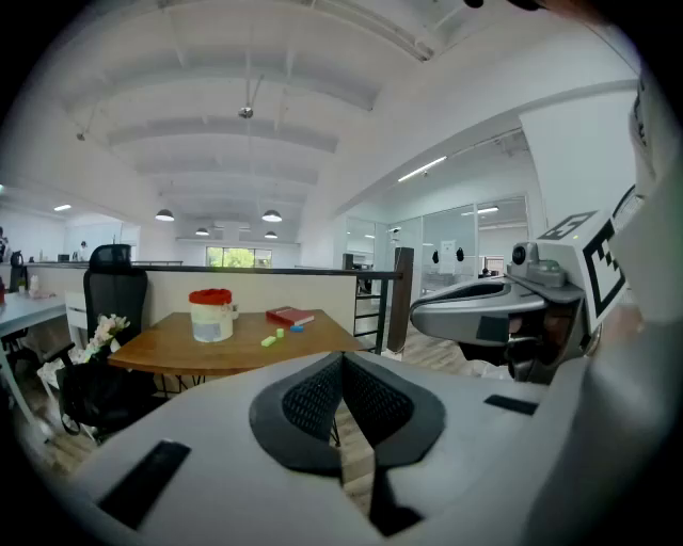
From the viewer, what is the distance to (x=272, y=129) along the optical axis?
2402 millimetres

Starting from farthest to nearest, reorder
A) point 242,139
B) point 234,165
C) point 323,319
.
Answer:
point 234,165
point 242,139
point 323,319

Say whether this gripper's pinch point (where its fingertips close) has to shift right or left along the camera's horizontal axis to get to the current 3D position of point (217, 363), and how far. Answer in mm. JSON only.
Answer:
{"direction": "left", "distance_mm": 412}

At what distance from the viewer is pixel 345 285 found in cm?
122.9

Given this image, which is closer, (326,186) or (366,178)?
(366,178)

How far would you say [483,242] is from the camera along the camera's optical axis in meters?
2.510

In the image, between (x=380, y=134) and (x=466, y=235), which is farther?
(x=466, y=235)

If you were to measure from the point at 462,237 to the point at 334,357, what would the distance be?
349.9cm

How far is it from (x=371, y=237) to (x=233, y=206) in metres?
4.972

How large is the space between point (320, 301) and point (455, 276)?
2.885m

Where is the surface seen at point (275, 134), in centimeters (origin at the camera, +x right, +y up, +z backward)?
(-135.8, 282.4, -255.5)

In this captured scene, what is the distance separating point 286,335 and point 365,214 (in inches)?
163.30

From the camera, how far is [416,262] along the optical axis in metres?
3.640

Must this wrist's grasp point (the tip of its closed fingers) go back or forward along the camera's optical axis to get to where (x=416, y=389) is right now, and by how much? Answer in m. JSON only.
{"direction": "back", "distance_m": 0.055}

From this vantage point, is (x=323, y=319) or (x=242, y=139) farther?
(x=242, y=139)

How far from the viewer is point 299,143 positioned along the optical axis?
2901 millimetres

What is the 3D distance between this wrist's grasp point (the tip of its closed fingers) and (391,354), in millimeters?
1901

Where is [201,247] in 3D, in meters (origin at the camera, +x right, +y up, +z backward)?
(-5.563, 0.982, -5.121)

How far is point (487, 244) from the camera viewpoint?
2.494 meters

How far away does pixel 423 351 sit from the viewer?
1838mm

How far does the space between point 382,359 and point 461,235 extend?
3.509 meters

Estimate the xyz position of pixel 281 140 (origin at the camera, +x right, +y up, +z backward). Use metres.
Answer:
(-1.295, 2.814, -2.721)

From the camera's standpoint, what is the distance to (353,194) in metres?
2.516

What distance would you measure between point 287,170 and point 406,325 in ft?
14.621

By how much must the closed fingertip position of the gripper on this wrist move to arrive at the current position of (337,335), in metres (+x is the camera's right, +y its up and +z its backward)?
(-0.030, -0.241, -0.617)

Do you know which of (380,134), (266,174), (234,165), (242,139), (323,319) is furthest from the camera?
(266,174)

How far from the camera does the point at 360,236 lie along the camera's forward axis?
172.86 inches
